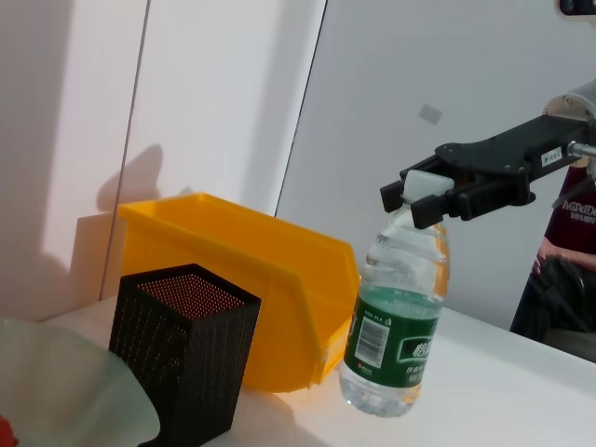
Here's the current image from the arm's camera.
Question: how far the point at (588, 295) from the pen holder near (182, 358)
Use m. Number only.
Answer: 1.868

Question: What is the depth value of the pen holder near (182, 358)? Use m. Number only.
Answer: 0.357

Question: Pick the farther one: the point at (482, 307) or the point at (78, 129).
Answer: point at (482, 307)

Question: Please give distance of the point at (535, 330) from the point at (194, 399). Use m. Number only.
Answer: 1.715

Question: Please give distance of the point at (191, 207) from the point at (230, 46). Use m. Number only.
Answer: 0.207

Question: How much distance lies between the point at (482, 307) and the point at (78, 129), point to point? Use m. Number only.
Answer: 0.630

